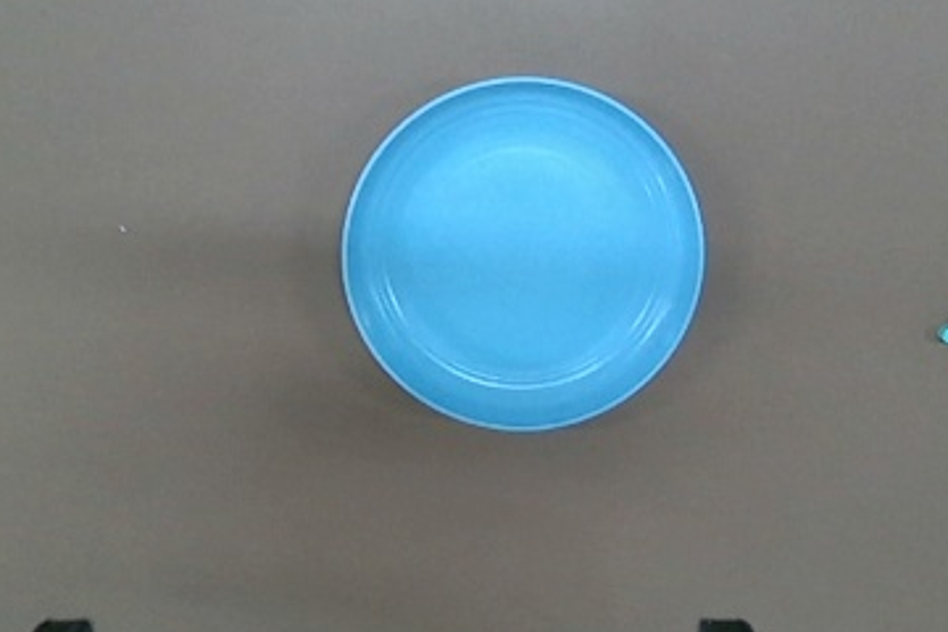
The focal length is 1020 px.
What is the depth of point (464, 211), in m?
0.567
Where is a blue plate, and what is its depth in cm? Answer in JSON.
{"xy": [522, 225], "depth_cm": 56.8}
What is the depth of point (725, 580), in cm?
61.9
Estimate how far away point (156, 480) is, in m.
0.605
